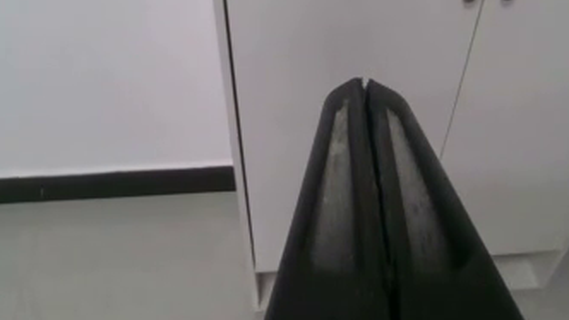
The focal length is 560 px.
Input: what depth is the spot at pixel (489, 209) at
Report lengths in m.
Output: 0.894 meters
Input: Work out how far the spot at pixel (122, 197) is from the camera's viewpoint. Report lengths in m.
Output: 1.268 meters
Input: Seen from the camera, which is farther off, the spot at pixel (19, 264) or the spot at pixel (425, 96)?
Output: The spot at pixel (19, 264)
